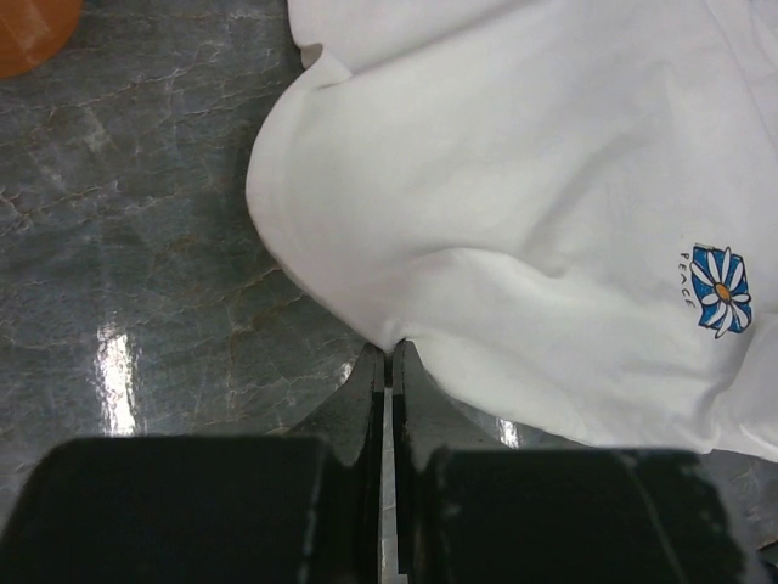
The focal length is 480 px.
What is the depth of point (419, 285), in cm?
29.6
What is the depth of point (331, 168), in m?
0.283
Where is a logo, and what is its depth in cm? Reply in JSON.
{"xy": [720, 282], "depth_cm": 41.7}
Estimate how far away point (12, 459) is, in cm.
22.4
